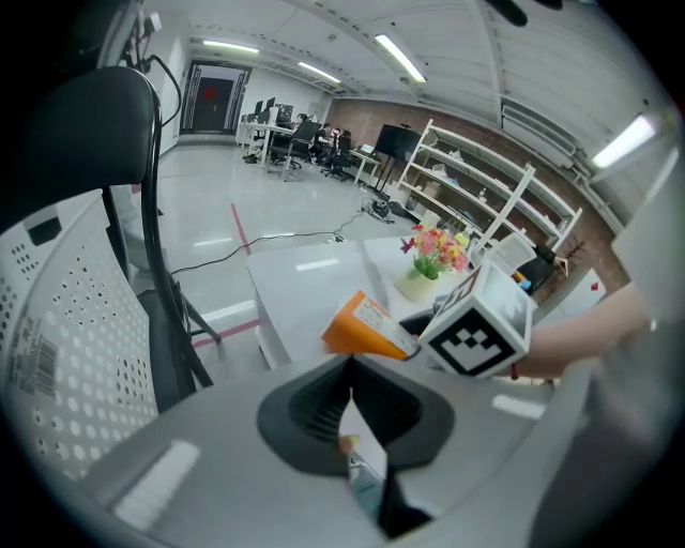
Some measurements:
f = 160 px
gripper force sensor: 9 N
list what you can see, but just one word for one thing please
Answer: Flowers
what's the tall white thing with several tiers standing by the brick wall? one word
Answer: Shelves
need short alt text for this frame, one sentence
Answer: A fisheye view of an office with a flower pot, an orange box and a marker cube on a table.
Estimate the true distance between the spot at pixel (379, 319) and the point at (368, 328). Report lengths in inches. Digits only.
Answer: 1.1
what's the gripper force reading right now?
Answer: 9 N
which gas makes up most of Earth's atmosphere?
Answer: Nitrogen
